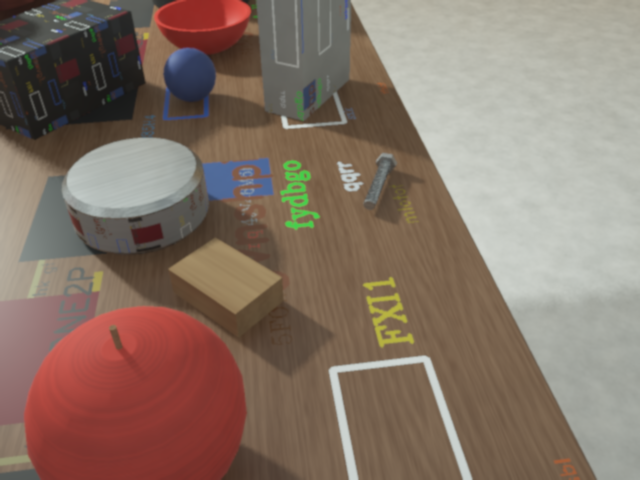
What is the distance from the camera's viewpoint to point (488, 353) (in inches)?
12.21

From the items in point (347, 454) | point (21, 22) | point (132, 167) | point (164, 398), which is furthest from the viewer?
point (21, 22)

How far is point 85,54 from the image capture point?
48.6cm

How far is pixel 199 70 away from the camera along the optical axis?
49.3 cm

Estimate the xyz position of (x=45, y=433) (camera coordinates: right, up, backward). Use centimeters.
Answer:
(-9.2, -6.5, -20.8)

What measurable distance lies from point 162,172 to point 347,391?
0.177 meters

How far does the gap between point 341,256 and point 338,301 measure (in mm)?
37

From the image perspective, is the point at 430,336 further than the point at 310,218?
No

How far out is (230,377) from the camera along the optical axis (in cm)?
23.2

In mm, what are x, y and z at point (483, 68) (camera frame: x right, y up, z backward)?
(589, 617, -2227)

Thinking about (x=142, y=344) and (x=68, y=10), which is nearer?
(x=142, y=344)

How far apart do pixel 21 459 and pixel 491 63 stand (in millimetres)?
2253

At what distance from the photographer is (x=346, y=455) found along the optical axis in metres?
0.268

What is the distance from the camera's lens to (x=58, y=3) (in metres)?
0.523

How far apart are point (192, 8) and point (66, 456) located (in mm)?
519

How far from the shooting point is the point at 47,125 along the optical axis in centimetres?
48.0

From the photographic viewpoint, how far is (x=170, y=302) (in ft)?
1.117

